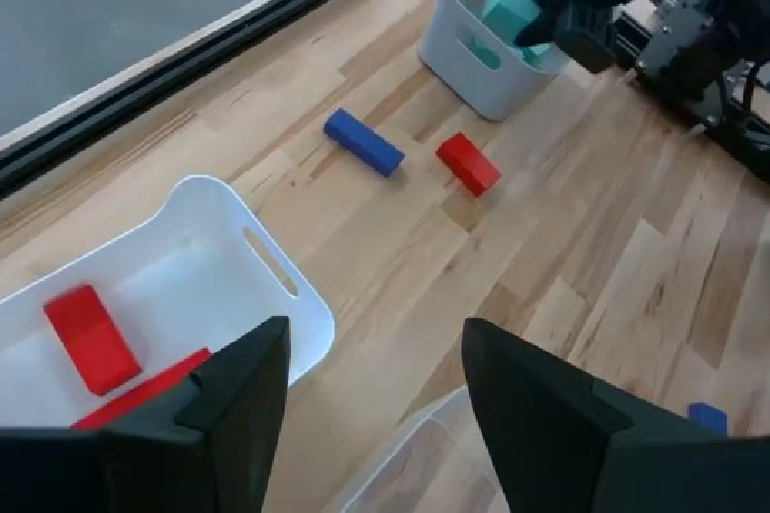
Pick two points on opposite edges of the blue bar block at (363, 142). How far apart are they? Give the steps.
True span ≈ 7.5 cm
Edge pixels: (330, 118), (397, 167)
Span in pixels = sqrt((397 - 330)^2 + (167 - 118)^2) = 83 px
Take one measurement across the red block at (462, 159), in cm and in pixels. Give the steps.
True span ≈ 6.0 cm
Edge pixels: (445, 141), (489, 186)
Span in pixels = sqrt((489 - 445)^2 + (186 - 141)^2) = 63 px
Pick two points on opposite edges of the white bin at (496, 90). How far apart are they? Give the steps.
True span ≈ 12.5 cm
Edge pixels: (431, 25), (535, 92)
Span in pixels = sqrt((535 - 431)^2 + (92 - 25)^2) = 124 px
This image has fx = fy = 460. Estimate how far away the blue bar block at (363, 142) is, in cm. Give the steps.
Distance = focal length * true span / span in pixels = 460 * 7.5 / 83 = 41.6 cm
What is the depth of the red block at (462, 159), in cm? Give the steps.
Distance = focal length * true span / span in pixels = 460 * 6.0 / 63 = 43.8 cm
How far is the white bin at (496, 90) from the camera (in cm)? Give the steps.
Distance = focal length * true span / span in pixels = 460 * 12.5 / 124 = 46.4 cm
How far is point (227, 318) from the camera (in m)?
0.336
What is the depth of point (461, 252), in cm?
41.6
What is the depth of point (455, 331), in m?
0.384
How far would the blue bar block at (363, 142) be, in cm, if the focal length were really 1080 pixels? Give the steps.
Distance = focal length * true span / span in pixels = 1080 * 7.5 / 83 = 97.6 cm
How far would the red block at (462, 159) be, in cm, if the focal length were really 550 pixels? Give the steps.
Distance = focal length * true span / span in pixels = 550 * 6.0 / 63 = 52.4 cm
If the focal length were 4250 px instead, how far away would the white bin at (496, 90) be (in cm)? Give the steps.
Distance = focal length * true span / span in pixels = 4250 * 12.5 / 124 = 428.4 cm
